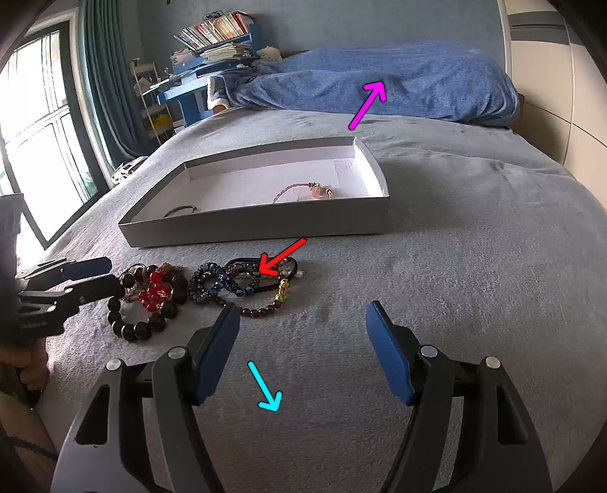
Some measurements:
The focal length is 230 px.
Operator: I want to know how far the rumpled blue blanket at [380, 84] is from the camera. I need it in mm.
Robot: 715
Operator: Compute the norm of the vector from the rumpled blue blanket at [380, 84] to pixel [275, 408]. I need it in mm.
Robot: 1013
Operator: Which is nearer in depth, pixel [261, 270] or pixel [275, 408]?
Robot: pixel [275, 408]
